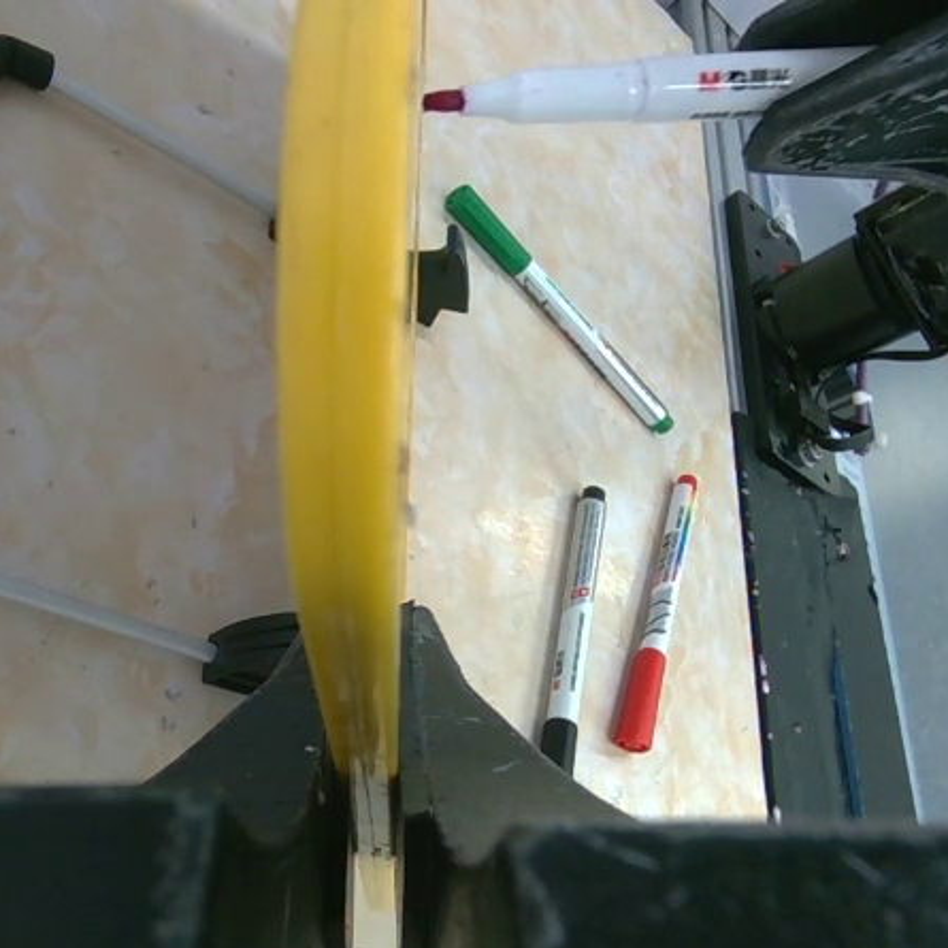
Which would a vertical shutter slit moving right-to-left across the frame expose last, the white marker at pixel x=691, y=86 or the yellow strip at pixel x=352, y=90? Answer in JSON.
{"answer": "the yellow strip"}
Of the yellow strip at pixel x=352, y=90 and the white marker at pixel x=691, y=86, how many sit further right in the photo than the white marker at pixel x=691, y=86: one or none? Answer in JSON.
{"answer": "none"}
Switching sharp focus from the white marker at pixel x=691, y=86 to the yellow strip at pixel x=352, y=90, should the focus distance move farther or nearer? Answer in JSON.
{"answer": "nearer"}
